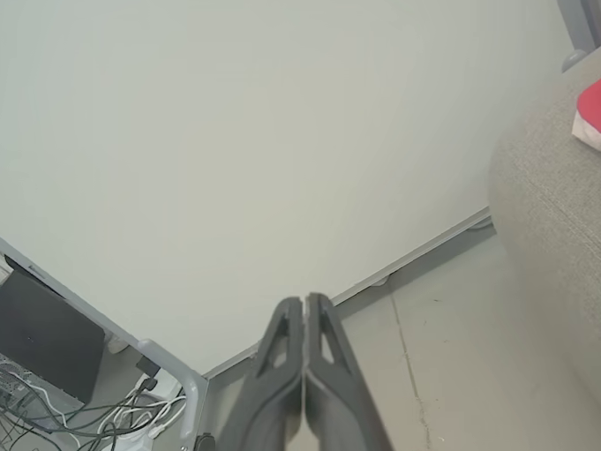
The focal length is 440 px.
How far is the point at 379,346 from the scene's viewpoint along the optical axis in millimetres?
818

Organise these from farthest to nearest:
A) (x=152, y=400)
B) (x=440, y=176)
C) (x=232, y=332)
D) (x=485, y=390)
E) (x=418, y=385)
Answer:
(x=152, y=400) > (x=232, y=332) > (x=440, y=176) > (x=418, y=385) > (x=485, y=390)

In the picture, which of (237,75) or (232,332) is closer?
(237,75)

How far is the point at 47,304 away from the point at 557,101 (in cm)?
188.9

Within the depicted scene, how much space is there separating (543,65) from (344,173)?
341 millimetres

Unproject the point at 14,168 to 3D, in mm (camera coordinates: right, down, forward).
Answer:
(-475, -95, 729)

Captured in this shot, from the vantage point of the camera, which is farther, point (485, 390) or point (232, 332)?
point (232, 332)

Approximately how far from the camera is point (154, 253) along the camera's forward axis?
0.819 metres

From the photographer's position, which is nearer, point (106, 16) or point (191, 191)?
point (106, 16)

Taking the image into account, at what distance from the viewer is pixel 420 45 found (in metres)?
0.665

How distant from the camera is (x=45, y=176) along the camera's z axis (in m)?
0.737

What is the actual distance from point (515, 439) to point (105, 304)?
76.9 cm

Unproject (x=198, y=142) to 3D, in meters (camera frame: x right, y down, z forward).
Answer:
(-0.166, -0.133, 0.722)

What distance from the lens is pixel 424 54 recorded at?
0.671 metres

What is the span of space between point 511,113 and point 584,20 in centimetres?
15.4

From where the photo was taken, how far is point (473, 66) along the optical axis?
2.237ft

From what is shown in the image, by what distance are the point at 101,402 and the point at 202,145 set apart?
1162 millimetres

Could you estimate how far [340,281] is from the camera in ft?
2.844

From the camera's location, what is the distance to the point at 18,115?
68.7 cm

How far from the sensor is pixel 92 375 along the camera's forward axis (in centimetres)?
163.7

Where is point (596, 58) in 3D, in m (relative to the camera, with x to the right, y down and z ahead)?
(0.278, -0.156, 0.419)

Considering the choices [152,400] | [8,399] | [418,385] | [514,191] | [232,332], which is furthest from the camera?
[8,399]

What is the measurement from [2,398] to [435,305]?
143.7 cm
